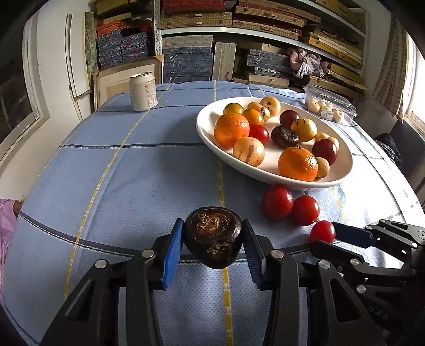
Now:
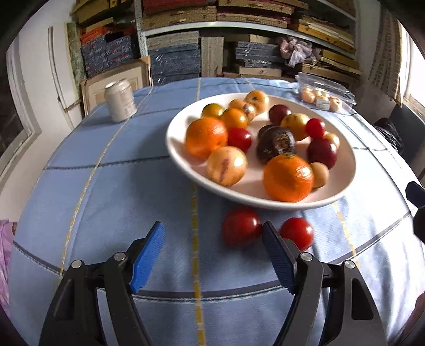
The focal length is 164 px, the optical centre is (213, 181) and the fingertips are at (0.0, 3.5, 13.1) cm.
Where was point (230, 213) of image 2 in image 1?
[254, 187]
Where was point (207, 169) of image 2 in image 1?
[234, 153]
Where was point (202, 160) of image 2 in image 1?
[225, 147]
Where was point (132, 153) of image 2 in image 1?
[158, 138]
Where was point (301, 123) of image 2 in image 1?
[309, 126]
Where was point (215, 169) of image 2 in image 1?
[242, 153]
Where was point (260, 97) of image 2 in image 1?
[274, 102]
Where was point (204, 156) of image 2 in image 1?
[229, 144]
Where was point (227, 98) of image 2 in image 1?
[244, 100]
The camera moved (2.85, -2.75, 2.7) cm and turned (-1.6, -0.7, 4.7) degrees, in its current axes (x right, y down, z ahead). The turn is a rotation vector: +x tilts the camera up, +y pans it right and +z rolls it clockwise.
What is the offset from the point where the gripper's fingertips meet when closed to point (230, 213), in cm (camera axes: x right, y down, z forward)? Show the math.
Match in image 1: (254, 187)
Lens distortion: small
Without the rotation = (254, 187) rotated by (1.6, 0.7, -4.7) degrees = (256, 179)
Shift in y = 179 - 213 = -34 px
Pixels from centre = 179 - 181 = -2 px
Depth = (focal length * move down - pixels from centre * move ahead) / shift = (164 * (-2.75) - (-2) * 2.7) / (-34) = (-451 - (-5.4)) / (-34) = -445.6 / (-34) = 13.1 cm
Right of the camera = (x - centre x) * depth / focal length = (230 - 213) * 13.1 / 164 = 1.4 cm
Down from the camera = (y - centre y) * depth / focal length = (213 - 181) * 13.1 / 164 = 2.6 cm
Offset = (right, down, depth) - fingertips = (1.4, 2.6, 13.1) - (0.0, 3.5, 13.1) = (1.4, -0.9, 0.0) cm
Between the fingers? yes
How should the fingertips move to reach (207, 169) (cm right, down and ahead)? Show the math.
Match in image 1: (234, 153)
Lens distortion: small
Without the rotation = (234, 153) rotated by (1.6, 0.7, -4.7) degrees = (234, 146)
Shift in x = 234 - 207 = 27 px
Pixels from centre = 234 - 213 = 21 px
Depth = (focal length * move right - pixels from centre * move ahead) / shift = (164 * 2.85 - 21 * 2.7) / 27 = (467.4 - 56.7) / 27 = 410.7 / 27 = 15.2 cm
Right of the camera = (x - centre x) * depth / focal length = (207 - 213) * 15.2 / 164 = -0.6 cm
Down from the camera = (y - centre y) * depth / focal length = (169 - 181) * 15.2 / 164 = -1.1 cm
Offset = (right, down, depth) - fingertips = (-0.6, -1.1, 15.2) - (0.0, 3.5, 13.1) = (-0.6, -4.6, 2.1) cm
Between the fingers? no
